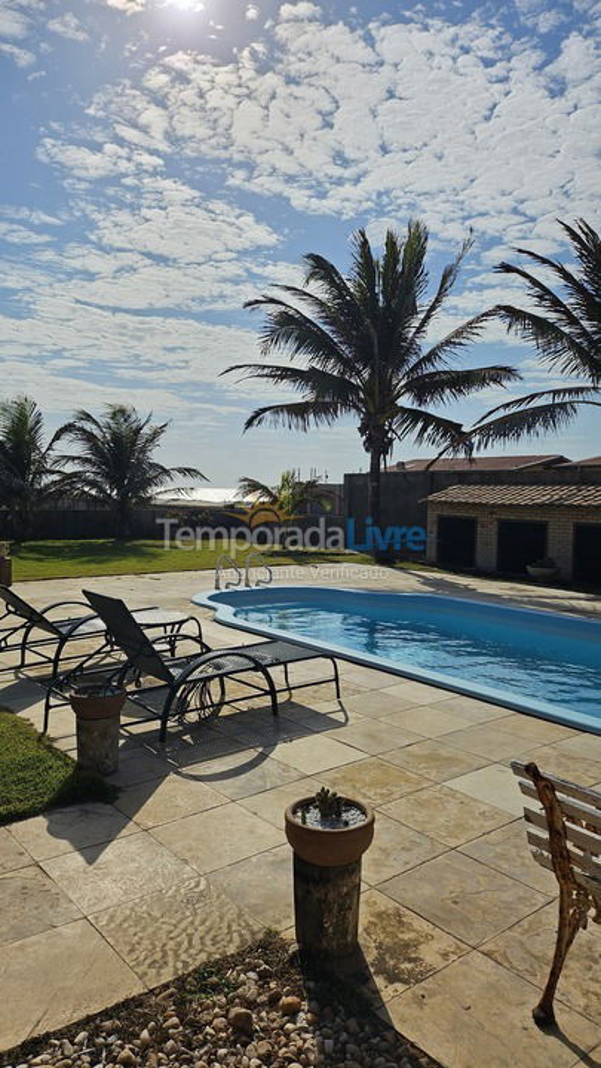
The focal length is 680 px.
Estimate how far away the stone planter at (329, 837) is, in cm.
286.7
